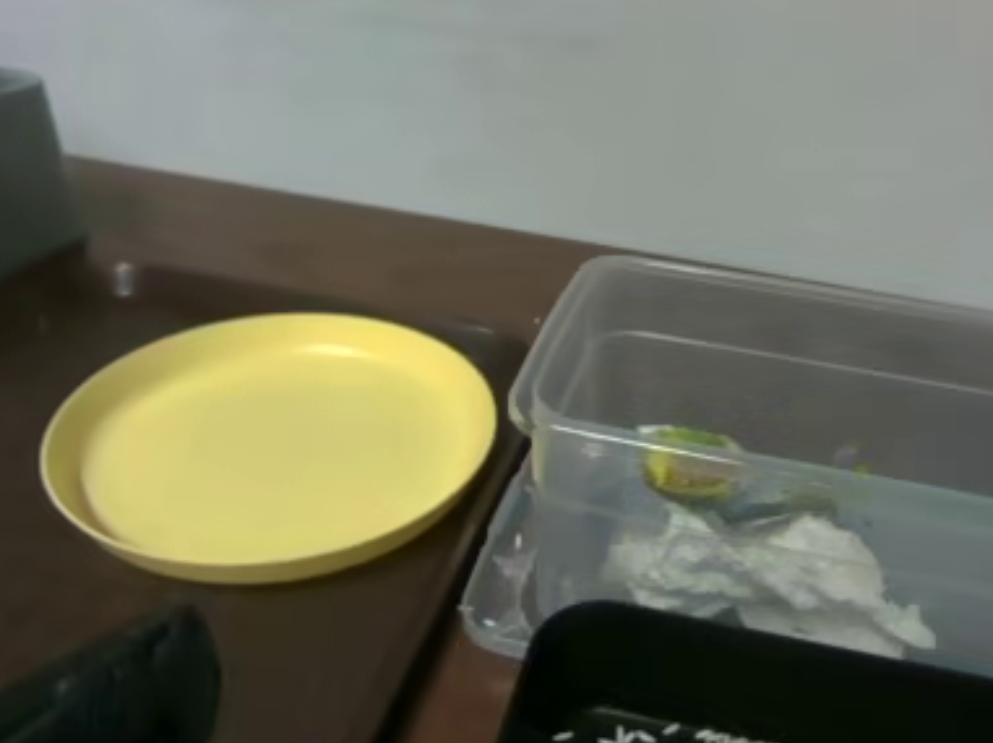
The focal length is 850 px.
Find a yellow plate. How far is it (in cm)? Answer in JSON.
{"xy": [267, 447], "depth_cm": 37.8}
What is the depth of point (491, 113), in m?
0.592
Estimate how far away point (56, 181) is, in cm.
53.1
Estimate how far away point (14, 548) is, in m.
0.316
